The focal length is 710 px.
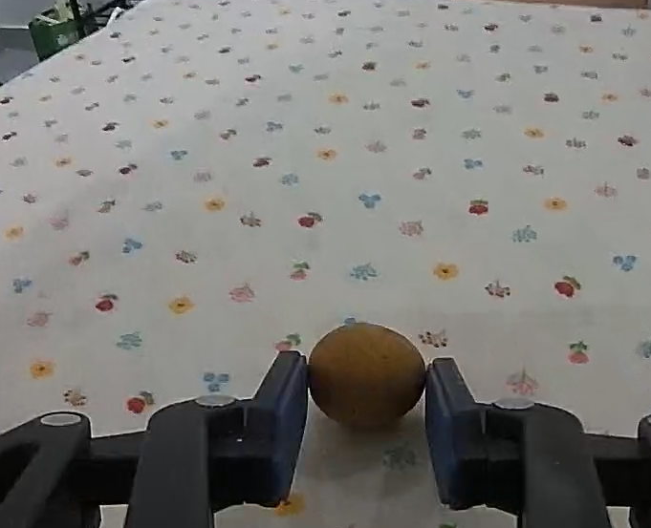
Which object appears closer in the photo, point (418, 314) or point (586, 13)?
point (418, 314)

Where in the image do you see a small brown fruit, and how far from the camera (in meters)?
[366,375], 0.139 meters

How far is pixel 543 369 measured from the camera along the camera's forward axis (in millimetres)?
180

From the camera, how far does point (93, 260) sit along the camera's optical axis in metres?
0.24

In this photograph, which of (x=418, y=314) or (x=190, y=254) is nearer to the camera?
(x=418, y=314)

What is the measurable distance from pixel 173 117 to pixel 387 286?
6.07 inches

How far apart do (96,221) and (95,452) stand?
0.18 metres

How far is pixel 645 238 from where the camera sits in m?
0.21

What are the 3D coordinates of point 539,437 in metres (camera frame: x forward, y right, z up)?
(0.090, 0.028, -0.023)

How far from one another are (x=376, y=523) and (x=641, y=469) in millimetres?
82

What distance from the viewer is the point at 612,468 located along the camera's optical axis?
86 mm

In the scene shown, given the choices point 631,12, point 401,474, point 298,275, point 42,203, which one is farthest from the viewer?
point 631,12

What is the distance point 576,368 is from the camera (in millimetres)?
179

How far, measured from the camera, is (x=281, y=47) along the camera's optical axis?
36.8cm

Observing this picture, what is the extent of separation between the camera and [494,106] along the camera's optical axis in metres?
0.29

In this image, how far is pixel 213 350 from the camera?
20.2cm

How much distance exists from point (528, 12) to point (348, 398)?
294 mm

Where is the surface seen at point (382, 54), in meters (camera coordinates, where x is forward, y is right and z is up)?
(0.341, 0.028, 0.103)
